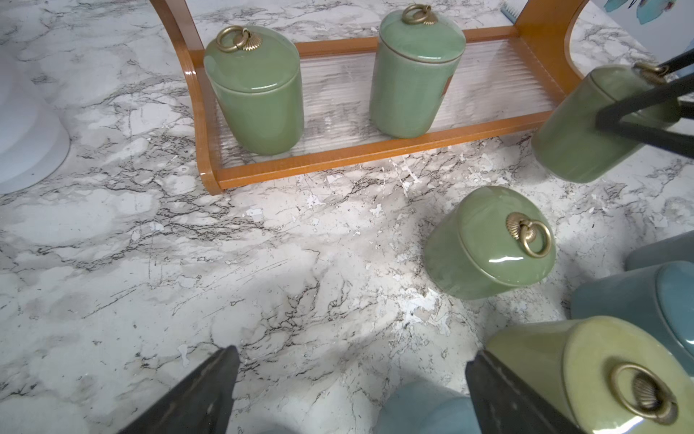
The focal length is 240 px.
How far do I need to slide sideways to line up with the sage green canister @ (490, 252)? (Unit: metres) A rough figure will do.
right by 0.09

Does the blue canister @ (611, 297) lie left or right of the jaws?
right

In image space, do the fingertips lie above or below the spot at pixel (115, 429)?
above

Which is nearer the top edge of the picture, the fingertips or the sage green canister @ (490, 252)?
the sage green canister @ (490, 252)

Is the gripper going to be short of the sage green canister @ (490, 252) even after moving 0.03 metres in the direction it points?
yes

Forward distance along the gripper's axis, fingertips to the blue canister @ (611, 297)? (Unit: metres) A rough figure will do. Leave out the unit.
0.09

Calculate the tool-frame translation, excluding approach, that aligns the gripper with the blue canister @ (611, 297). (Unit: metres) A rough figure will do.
right by 0.22, down by 0.06

